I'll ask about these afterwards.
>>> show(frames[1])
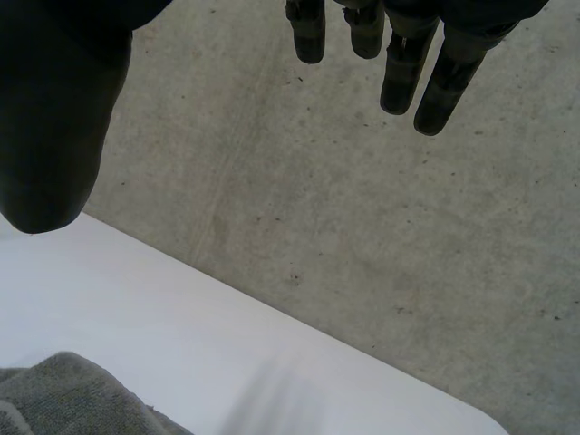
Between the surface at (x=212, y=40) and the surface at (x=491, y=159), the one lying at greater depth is the surface at (x=212, y=40).
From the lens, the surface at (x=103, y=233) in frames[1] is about 29.1 inches away.
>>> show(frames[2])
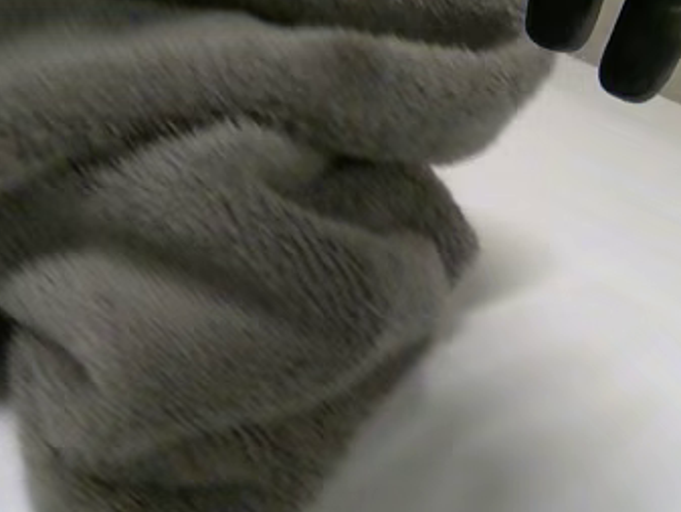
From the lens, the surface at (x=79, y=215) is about 6.9 inches away.
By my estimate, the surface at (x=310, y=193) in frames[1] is 26.5 inches from the camera.
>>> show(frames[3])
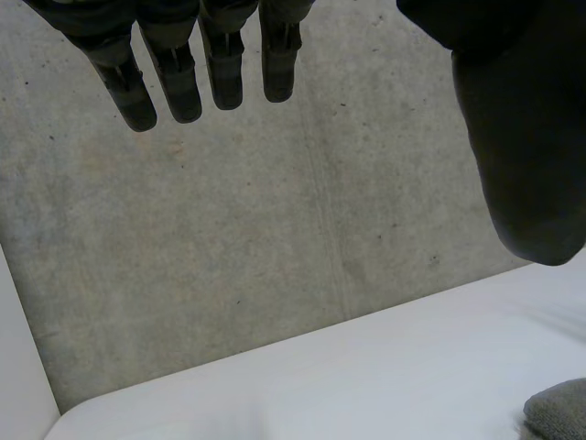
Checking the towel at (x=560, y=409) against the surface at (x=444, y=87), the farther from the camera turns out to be the surface at (x=444, y=87).
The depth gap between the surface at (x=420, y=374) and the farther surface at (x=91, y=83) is 3.9 inches.
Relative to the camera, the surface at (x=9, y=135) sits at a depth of 23.5 inches.
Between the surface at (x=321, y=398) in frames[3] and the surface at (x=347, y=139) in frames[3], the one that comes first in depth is the surface at (x=321, y=398) in frames[3].
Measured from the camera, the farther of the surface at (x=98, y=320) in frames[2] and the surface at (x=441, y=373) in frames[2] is the surface at (x=441, y=373) in frames[2].
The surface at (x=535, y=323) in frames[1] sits 23.7 inches from the camera.
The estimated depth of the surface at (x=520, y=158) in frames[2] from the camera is 18.6 inches.
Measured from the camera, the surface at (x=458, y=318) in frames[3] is 25.5 inches away.
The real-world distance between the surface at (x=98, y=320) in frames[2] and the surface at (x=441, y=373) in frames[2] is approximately 5.0 inches.
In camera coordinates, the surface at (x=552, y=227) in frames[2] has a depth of 15.3 inches.
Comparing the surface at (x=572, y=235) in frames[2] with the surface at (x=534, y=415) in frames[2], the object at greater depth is the surface at (x=572, y=235) in frames[2].
